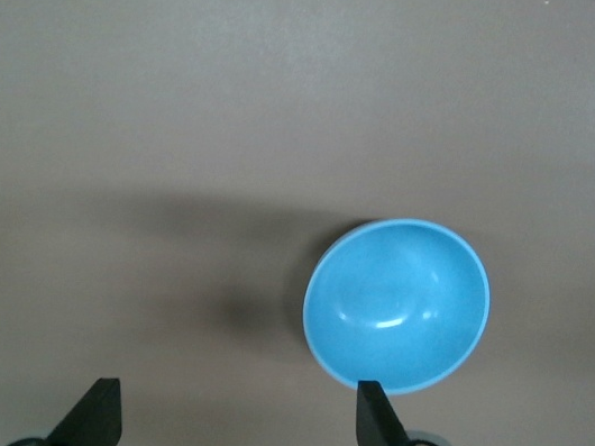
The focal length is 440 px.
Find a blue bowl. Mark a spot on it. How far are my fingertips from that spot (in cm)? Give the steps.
Where the fingertips would meet: at (240, 393), depth ≈ 16.4 cm
Blue bowl: at (396, 301), depth ≈ 35.9 cm
Forward = object depth - fingertip depth = 35.9 - 16.4 = 19.5 cm
Right of the fingertips ≈ 11.7 cm
Down from the fingertips ≈ -0.2 cm
Distance = √(forward² + right² + down²) = √(19.5² + 11.7² + (-0.2)²) = 22.7 cm
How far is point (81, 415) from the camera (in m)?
0.124
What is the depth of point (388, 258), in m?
0.350
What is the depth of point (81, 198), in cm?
33.9
